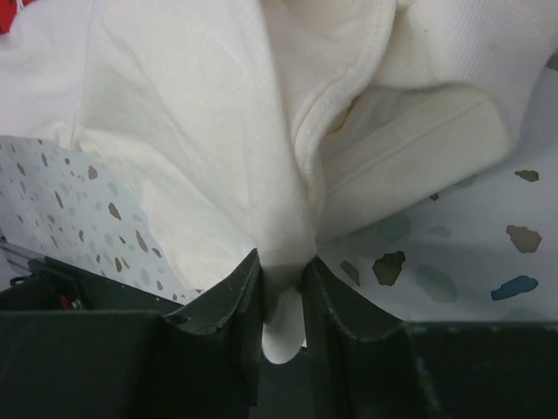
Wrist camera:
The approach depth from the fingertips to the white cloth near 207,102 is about 1.1 in.
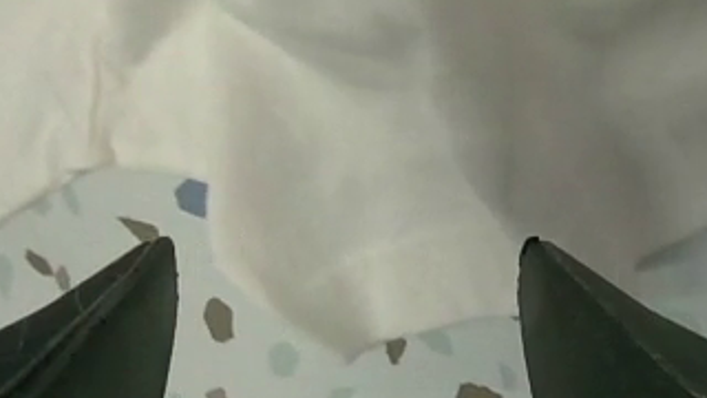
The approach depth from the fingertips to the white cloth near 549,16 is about 2.2 in.
